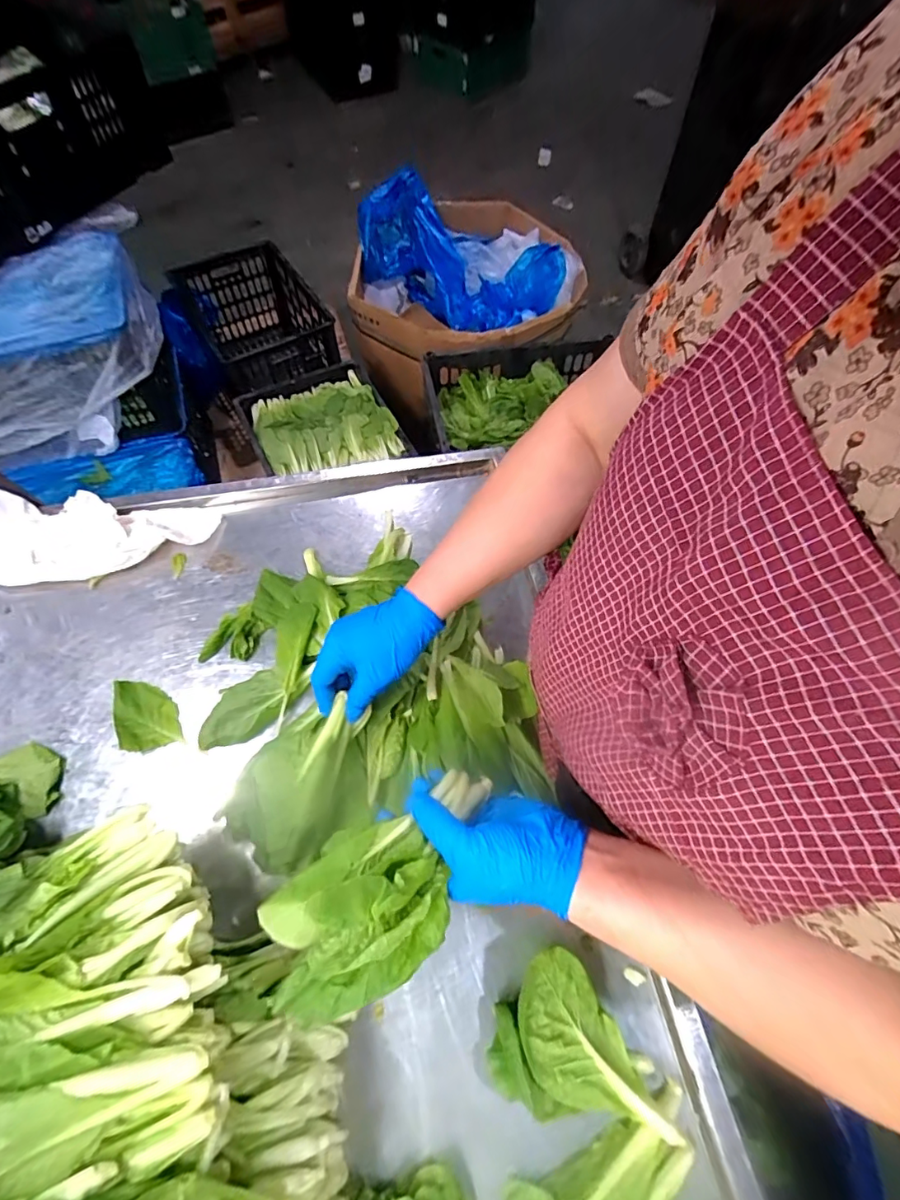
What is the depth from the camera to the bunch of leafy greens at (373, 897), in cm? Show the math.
Edge pixels: (269, 1001), (487, 799)
Real size across the line of sight ≈ 20.8 cm
Apparent size = √((487 - 269)² + (1001 - 799)²) = 297 px
Focal length ≈ 500 px
Distance from the camera = focal length × real size / apparent size = 500 × 20.8 / 297 = 35.0 cm
